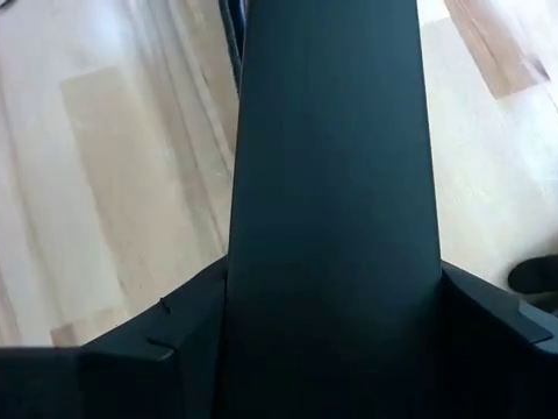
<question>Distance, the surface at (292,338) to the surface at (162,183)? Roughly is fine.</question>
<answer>Roughly 188 mm.</answer>
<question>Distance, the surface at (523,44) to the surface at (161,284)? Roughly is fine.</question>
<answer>Roughly 299 mm.</answer>
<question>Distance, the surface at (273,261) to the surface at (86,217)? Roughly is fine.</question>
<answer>Roughly 198 mm.</answer>
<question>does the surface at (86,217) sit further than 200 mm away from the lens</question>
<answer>Yep.</answer>
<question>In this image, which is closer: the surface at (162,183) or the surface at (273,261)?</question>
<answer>The surface at (273,261).</answer>
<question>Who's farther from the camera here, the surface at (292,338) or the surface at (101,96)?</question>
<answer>The surface at (101,96).</answer>
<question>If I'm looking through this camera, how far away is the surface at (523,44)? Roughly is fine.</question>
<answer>Roughly 261 mm.</answer>
